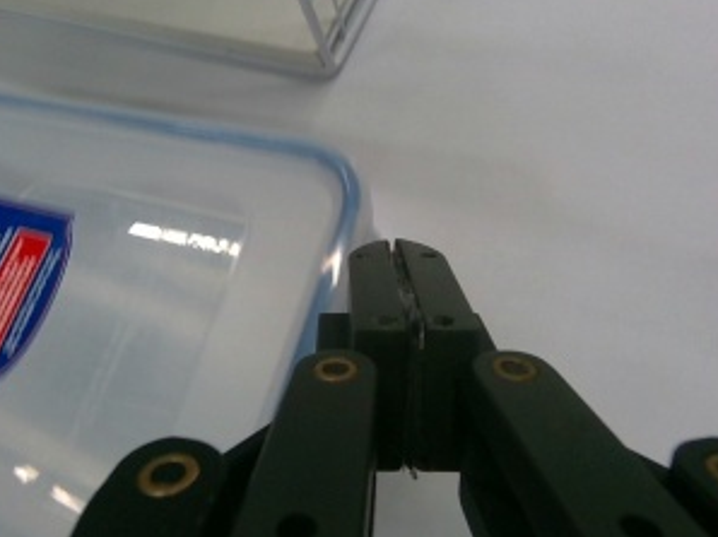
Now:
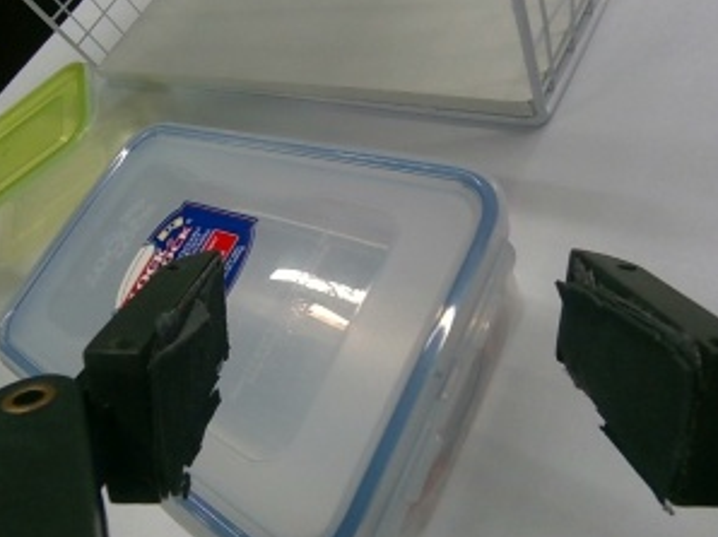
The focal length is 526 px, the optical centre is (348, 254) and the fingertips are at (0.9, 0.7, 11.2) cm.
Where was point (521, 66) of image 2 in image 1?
[301, 15]
